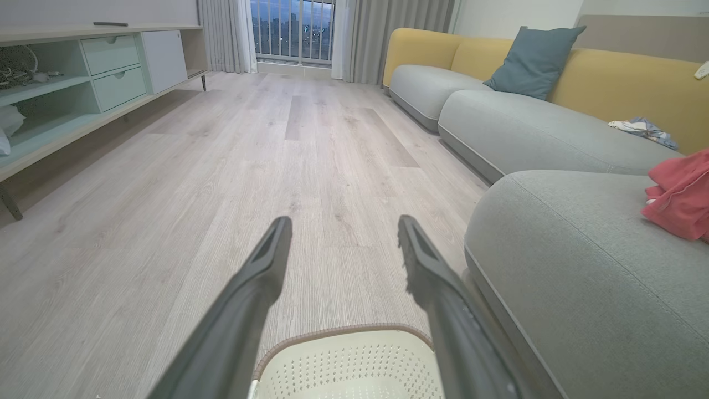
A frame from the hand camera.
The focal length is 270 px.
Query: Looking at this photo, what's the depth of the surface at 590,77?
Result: The camera is 1392 millimetres from the surface at 590,77.
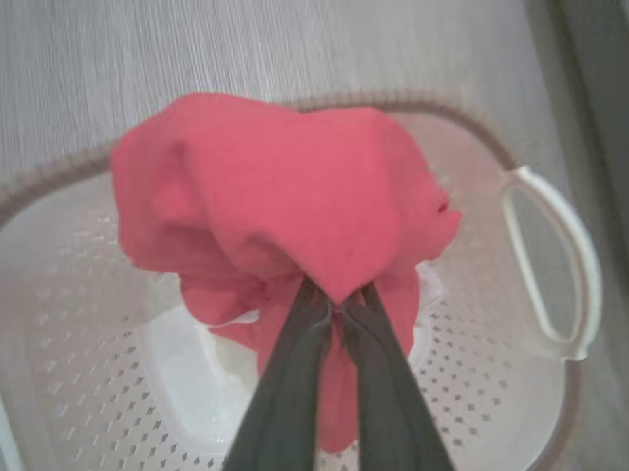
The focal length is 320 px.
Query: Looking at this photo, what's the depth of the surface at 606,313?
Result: The camera is 351 millimetres from the surface at 606,313.
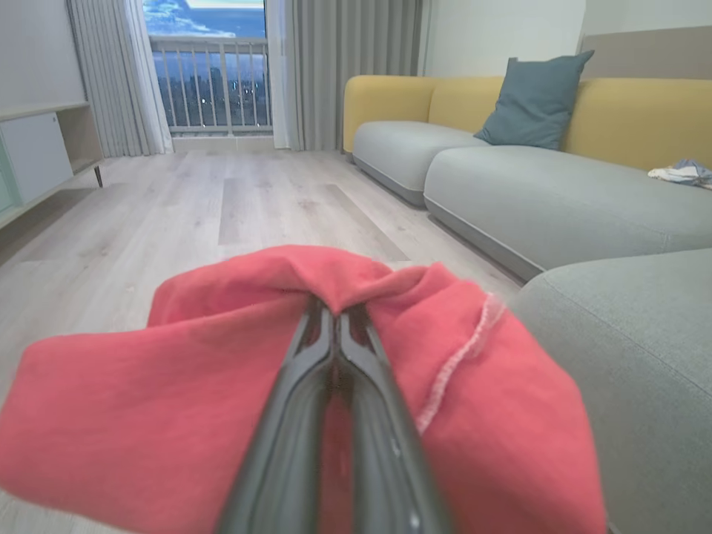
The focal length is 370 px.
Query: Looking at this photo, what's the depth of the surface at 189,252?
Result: The camera is 1390 millimetres from the surface at 189,252.
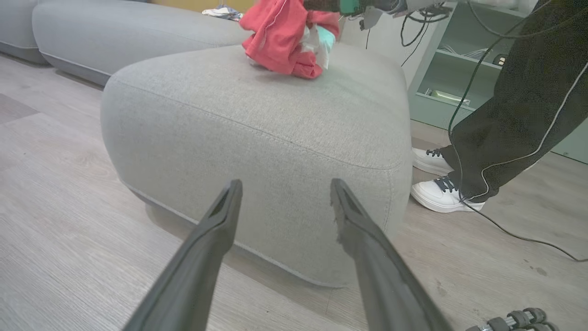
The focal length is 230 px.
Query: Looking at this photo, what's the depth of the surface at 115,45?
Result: The camera is 873 millimetres from the surface at 115,45.
